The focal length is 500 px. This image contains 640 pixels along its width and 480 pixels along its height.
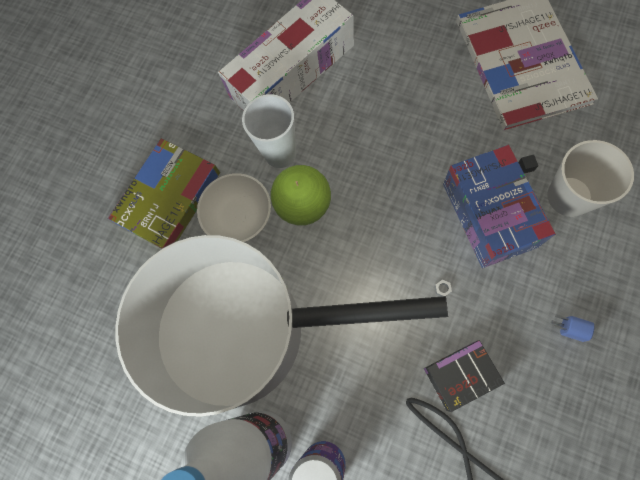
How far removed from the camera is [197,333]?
667mm

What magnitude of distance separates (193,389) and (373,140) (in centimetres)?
42.2

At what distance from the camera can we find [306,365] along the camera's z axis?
64.9 cm

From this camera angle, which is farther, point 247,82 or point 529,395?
point 247,82

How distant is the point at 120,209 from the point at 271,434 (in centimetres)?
37.8

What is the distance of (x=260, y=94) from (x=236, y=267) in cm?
23.8

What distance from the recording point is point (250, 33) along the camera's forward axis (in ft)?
2.610

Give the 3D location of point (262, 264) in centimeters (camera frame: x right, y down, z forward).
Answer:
(-7.3, 3.1, 64.0)

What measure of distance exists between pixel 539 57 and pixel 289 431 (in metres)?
0.624

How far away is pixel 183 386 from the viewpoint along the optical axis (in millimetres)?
650

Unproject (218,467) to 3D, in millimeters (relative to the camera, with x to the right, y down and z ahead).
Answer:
(-79, 177, 392)

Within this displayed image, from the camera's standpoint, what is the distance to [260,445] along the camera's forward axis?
454 millimetres

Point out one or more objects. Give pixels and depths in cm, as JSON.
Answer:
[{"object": "pot", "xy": [224, 325], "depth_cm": 66.8}, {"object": "box", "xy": [164, 194], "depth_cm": 70.0}, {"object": "book", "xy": [525, 61], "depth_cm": 72.7}]

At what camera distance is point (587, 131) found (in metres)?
0.706

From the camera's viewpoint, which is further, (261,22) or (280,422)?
(261,22)

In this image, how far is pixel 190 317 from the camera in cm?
67.4

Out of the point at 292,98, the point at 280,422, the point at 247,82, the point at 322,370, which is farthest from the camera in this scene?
the point at 292,98

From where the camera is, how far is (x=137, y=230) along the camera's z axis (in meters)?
0.688
